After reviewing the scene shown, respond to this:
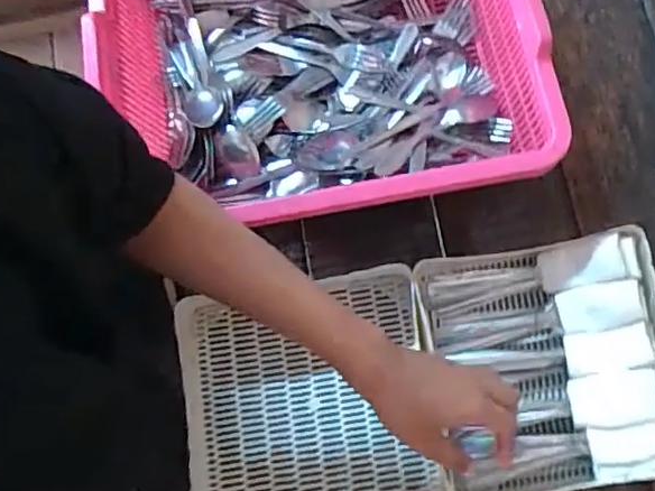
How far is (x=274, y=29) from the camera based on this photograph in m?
0.652

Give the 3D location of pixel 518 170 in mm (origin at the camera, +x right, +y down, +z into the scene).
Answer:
(156, -61, 513)

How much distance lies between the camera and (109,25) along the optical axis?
1.910ft

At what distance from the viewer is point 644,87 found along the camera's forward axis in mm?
650

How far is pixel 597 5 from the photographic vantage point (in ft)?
2.161

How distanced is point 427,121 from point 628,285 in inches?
9.26

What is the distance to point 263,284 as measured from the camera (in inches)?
17.05

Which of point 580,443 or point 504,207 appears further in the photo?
point 504,207

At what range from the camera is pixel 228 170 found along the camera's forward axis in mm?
650

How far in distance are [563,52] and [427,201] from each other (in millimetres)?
240

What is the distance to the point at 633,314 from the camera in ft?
1.795

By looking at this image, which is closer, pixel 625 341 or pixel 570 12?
pixel 625 341

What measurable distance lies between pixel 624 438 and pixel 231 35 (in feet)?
1.721

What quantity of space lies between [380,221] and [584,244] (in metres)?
0.194

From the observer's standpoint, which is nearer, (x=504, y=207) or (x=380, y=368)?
(x=380, y=368)

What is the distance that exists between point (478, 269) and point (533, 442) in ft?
0.517

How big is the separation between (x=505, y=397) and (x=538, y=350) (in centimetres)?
11.6

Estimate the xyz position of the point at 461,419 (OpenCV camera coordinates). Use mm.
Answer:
(97, 125, 467)

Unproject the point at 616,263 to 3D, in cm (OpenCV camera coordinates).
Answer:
(25.5, 1.7, 55.3)

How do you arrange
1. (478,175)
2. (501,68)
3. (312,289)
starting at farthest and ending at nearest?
(501,68), (478,175), (312,289)

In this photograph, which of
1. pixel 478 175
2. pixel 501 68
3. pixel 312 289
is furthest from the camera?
pixel 501 68

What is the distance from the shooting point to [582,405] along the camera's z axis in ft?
1.815

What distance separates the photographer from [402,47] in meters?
0.643
